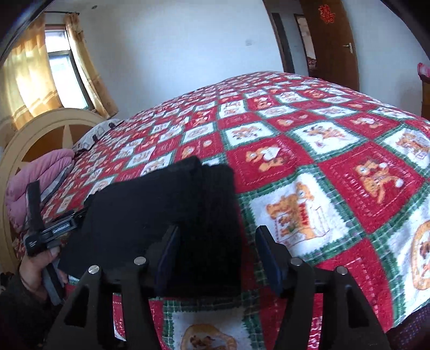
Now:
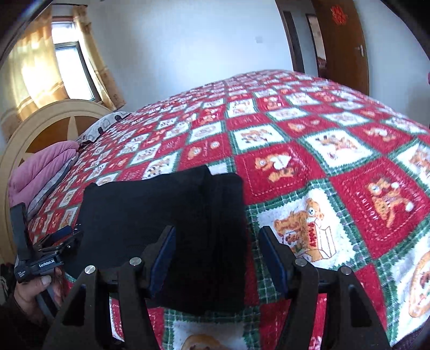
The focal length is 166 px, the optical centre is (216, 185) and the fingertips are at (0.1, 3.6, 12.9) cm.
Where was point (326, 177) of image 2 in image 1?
[314, 163]
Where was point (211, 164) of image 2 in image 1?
[204, 160]
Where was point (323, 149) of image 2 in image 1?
[311, 138]
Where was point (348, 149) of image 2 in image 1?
[335, 137]
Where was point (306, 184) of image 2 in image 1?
[295, 170]
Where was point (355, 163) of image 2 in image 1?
[342, 149]
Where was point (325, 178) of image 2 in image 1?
[314, 164]
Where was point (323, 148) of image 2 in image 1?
[310, 138]
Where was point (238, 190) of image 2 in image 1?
[230, 179]
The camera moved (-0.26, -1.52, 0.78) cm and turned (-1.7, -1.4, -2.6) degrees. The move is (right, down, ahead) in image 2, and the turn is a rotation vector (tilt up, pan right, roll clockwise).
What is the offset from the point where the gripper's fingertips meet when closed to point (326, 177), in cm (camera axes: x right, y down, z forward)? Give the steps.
Same point in image 1: (314, 163)
Lens distortion: too large to triangulate
Depth ≈ 14.1 cm
Right of the camera ≈ 11.1 cm
Down from the camera ≈ -0.8 cm
Offset = (right, down, depth) - fingertips = (11.1, -0.8, 14.1) - (0.1, 3.6, 12.9) = (11.0, -4.4, 1.2) cm
Is that point where the fingertips would close? no
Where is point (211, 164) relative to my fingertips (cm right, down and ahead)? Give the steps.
Same point in image 1: (204, 160)
Lens distortion: small
With the camera's turn undone = (204, 160) rotated by (1.7, 1.4, 2.6) degrees = (209, 155)
Parallax in y = 155 - 164 = -9 px, too small to triangulate
Depth ≈ 24.0 cm
Right of the camera = (x - centre x) · depth / focal length = (211 - 216) · 24.0 / 166 = -0.7 cm
Down from the camera = (y - centre y) · depth / focal length = (164 - 185) · 24.0 / 166 = -3.0 cm
Offset = (right, down, depth) - fingertips = (-0.7, -3.0, 24.0) - (0.1, 3.6, 12.9) = (-0.8, -6.6, 11.1) cm
Is that point where the fingertips would close? no
